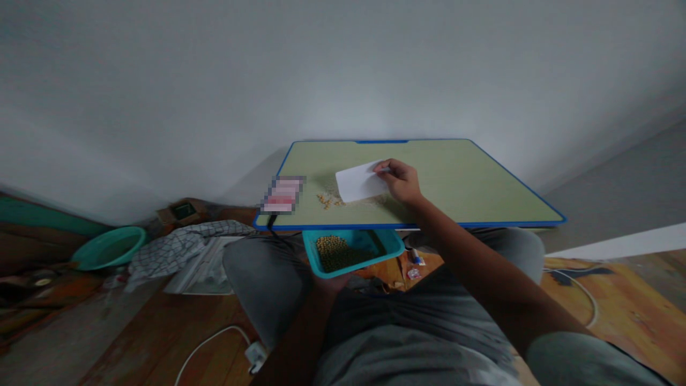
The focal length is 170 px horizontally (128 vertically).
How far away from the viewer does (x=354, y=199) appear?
0.376 metres

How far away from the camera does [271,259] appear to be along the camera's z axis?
16.55 inches

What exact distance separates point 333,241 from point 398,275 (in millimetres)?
648

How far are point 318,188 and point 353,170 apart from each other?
11.1 cm

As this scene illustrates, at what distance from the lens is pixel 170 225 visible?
93.9 cm

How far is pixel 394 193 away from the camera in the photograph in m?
0.314

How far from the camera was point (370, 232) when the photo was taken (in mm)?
456

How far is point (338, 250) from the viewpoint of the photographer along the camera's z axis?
1.341ft

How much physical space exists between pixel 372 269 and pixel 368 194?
73.3cm

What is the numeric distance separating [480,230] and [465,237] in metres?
0.266

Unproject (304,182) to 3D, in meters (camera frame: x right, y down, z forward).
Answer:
(-0.118, -0.041, 0.438)

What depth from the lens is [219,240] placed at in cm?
86.8

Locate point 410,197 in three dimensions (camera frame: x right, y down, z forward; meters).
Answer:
(0.110, 0.008, 0.308)

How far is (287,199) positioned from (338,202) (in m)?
0.110

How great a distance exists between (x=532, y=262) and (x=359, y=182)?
44.7 cm

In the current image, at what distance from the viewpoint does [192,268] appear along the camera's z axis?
2.547ft

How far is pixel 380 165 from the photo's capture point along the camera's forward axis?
33.7cm

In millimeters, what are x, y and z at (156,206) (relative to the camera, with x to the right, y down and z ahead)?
(-1127, 101, 987)
